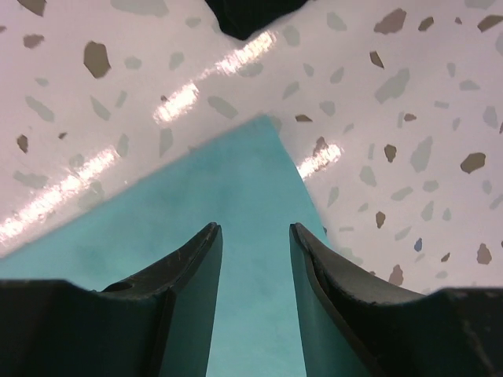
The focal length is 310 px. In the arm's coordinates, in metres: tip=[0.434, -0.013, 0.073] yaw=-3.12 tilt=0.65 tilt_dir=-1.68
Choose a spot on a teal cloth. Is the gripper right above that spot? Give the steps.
Teal cloth: at (240, 182)
Going straight down, the gripper lands at: (247, 198)
Gap right in the picture ≈ -0.005 m
Gap up in the picture ≈ 0.011 m
Picture right, in the arm's axes = (cos(yaw), sin(yaw)) = (cos(-3.12), sin(-3.12)) = (-1.000, -0.022)
Picture up, in the arm's axes = (-sin(yaw), cos(yaw)) = (0.022, -1.000)
Move = gap right · picture right + gap up · picture up = -0.005 · (-1.000, -0.022) + 0.011 · (0.022, -1.000) = (0.005, -0.011) m
Target = tip + move = (0.434, -0.013) + (0.005, -0.011) = (0.439, -0.024) m
Distance to move = √(0.005² + (-0.011)²) = 0.012 m
Lined up (within 0.02 m)? 0.012 < 0.02, so yes
